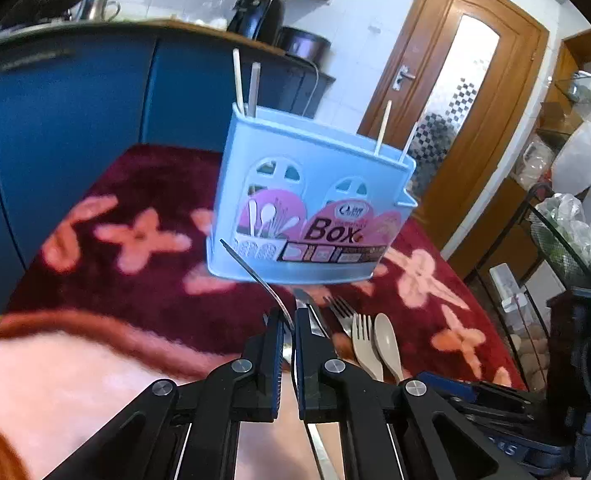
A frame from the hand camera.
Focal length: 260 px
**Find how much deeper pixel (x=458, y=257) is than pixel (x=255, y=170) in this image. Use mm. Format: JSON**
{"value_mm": 1161}

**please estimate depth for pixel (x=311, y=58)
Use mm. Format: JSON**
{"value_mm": 1156}

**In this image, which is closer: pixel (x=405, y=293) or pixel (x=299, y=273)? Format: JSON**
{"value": "pixel (x=299, y=273)"}

